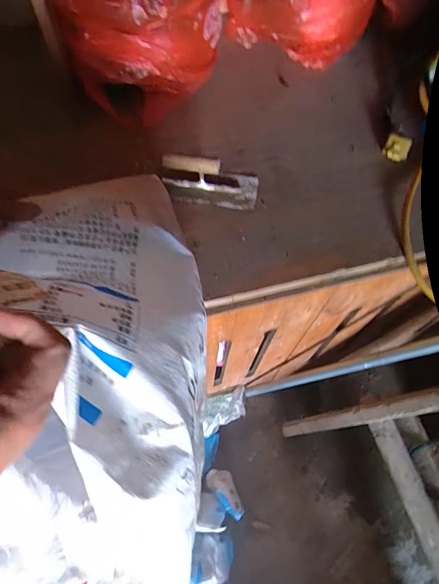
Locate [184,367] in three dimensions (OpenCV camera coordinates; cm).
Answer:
(-3.1, 6.7, 30.8)

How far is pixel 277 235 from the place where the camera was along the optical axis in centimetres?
56.5

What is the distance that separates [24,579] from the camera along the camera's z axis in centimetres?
28.3

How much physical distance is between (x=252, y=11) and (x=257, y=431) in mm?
1069

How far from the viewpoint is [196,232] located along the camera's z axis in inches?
21.88

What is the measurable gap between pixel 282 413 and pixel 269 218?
73.2 centimetres

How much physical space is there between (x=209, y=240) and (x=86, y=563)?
42.5cm

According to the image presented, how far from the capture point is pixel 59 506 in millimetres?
304

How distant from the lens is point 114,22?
0.549 meters

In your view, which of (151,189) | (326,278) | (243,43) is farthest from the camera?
(243,43)

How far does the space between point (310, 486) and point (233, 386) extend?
0.383 meters

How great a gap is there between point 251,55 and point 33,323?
751 millimetres

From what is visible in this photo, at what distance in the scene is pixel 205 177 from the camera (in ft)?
1.938

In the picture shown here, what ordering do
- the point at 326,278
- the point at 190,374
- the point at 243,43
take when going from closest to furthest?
the point at 190,374
the point at 326,278
the point at 243,43

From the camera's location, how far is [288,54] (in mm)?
742

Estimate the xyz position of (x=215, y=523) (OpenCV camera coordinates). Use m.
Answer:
(-0.011, 0.599, 0.896)

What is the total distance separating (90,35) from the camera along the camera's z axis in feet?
1.918

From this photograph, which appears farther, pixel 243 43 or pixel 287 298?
pixel 243 43

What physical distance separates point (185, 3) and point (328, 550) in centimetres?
129.7

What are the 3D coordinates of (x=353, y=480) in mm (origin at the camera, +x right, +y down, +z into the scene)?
(400, 561, 1035)

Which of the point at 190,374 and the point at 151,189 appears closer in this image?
the point at 190,374

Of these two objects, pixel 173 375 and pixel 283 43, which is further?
pixel 283 43

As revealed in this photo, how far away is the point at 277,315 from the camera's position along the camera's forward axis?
595 millimetres
